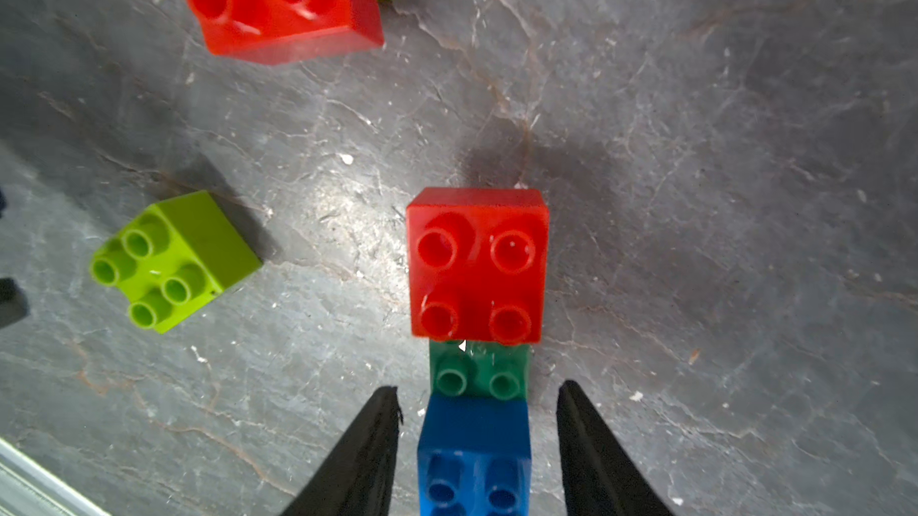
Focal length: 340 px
Measured from the fingertips, the blue brick seen at (476, 441) is 0.2 inches away.
The axial distance from the jaws to the green brick seen at (175, 259) is 1.0 inches.
In the plane perpendicular to the gripper's axis, the tool must move to align with the green brick seen at (175, 259) by 3.7 inches left and 1.2 inches up.
